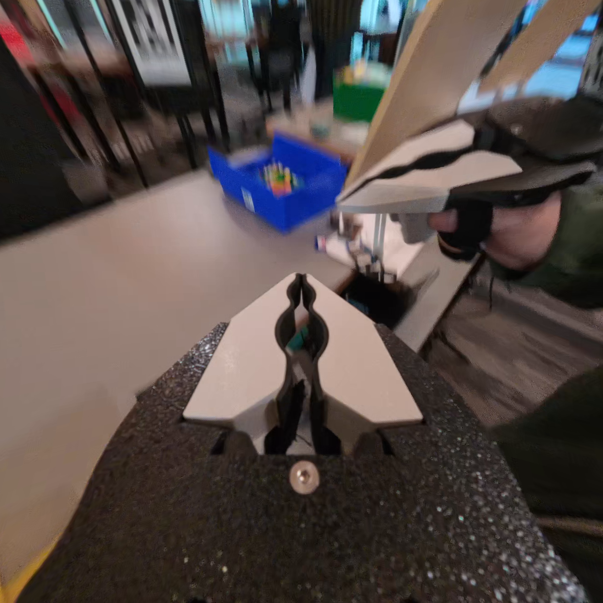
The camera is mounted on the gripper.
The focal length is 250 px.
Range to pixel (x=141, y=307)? 44.4 centimetres
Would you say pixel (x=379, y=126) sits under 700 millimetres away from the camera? Yes
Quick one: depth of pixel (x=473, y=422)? 6.3 centimetres
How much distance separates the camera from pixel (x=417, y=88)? 28.6 centimetres
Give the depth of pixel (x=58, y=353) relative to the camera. 38.5 centimetres
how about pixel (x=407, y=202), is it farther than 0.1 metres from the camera Yes
